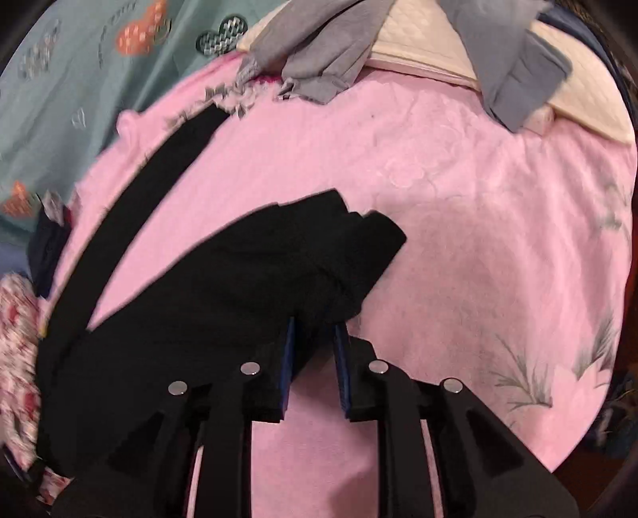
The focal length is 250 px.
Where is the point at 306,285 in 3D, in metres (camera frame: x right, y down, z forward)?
(-0.005, 0.014, 0.132)

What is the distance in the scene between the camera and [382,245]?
13.2 cm

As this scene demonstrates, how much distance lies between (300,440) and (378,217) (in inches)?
5.09

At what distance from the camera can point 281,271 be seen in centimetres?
14.1

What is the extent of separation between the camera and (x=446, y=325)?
0.105 metres

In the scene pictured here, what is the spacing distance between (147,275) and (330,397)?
0.218m

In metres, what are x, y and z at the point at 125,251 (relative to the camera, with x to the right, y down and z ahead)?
(-0.250, -0.010, 0.250)

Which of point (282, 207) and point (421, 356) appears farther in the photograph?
point (282, 207)

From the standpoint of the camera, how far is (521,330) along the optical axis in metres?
0.087

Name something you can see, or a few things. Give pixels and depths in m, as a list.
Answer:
- pink bed sheet (479,223): 0.124 m

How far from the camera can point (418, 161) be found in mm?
165

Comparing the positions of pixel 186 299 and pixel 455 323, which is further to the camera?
pixel 186 299

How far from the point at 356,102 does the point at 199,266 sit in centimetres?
23.9

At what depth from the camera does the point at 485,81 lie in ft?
0.502

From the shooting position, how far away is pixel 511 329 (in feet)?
0.294

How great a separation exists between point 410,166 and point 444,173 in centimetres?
2.6

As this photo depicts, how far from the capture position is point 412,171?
0.535ft
